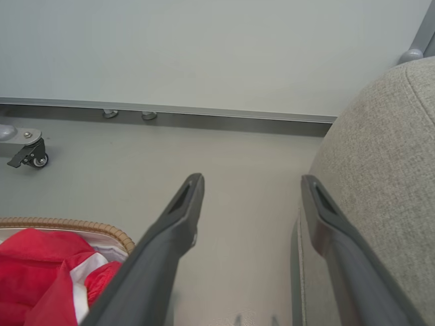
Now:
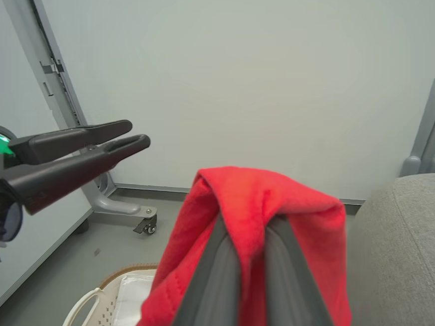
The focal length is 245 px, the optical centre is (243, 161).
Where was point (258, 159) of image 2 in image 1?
[186, 51]
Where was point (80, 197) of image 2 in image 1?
out of view
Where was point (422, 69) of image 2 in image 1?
out of view
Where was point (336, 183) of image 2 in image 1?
[300, 91]
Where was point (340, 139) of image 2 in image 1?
[310, 16]
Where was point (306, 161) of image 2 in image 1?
[259, 55]
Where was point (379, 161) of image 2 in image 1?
[364, 57]
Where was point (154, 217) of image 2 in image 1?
[38, 144]
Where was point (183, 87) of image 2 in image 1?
out of view
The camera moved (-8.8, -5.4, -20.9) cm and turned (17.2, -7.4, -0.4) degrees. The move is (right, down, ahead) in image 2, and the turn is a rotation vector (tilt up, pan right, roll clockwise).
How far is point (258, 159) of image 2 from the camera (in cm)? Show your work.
In image 1: (186, 51)
Lens distortion: small
Without the rotation = (186, 51) rotated by (-17.2, 7.4, 0.4) degrees = (222, 132)
Parallax in x = 222 - 258 = -36 px
Pixels from centre = 222 - 243 = -21 px
Depth = (focal length * move right - pixels from centre * move ahead) / parallax = (245 * (-8.8) - (-21) * (-20.9)) / (-36) = (-2156 - 438.9) / (-36) = -2594.9 / (-36) = 72.1 cm
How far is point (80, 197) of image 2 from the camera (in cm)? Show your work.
In image 1: out of view, so can't triangulate
Depth ~ 71.6 cm
